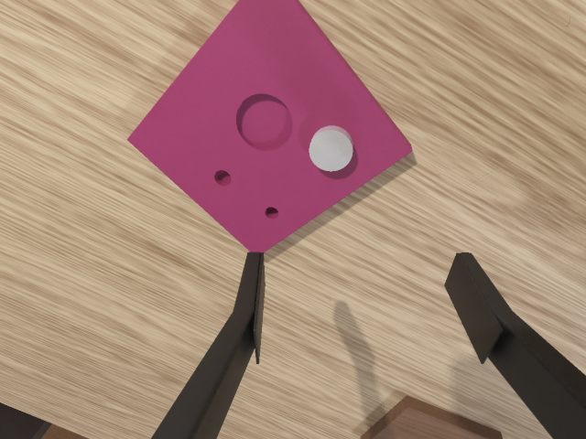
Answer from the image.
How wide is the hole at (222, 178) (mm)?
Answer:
10
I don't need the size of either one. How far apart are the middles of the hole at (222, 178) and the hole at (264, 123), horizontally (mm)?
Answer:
42
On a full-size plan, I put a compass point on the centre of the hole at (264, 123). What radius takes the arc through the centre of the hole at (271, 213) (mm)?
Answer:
53
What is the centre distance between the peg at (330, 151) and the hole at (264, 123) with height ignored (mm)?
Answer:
36
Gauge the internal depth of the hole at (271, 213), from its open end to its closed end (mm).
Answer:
7
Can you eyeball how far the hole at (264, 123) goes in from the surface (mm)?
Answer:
4
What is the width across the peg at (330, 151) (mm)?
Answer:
22
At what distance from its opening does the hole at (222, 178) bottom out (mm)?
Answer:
5
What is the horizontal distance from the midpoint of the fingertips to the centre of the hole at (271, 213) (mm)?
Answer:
51
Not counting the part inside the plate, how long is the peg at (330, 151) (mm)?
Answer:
7
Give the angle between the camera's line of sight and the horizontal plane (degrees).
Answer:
56
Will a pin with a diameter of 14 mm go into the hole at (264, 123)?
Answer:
yep
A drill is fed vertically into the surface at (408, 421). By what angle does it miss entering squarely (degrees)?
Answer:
0
